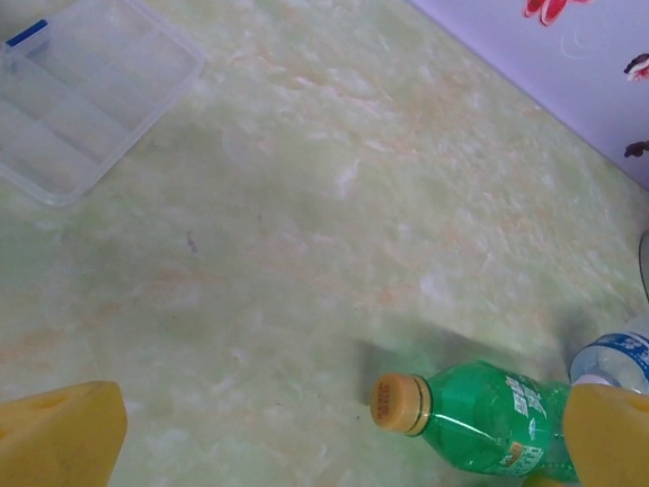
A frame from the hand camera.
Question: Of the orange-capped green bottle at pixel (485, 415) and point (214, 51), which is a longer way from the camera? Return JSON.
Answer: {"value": "point (214, 51)"}

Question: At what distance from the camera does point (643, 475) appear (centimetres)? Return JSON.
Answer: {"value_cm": 6.8}

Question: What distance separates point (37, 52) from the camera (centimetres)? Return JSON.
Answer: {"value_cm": 22.2}

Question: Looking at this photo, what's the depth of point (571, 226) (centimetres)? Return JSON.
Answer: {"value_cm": 46.8}

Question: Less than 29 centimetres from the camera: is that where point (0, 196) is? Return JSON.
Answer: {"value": true}

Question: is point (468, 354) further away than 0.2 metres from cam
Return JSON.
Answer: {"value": true}

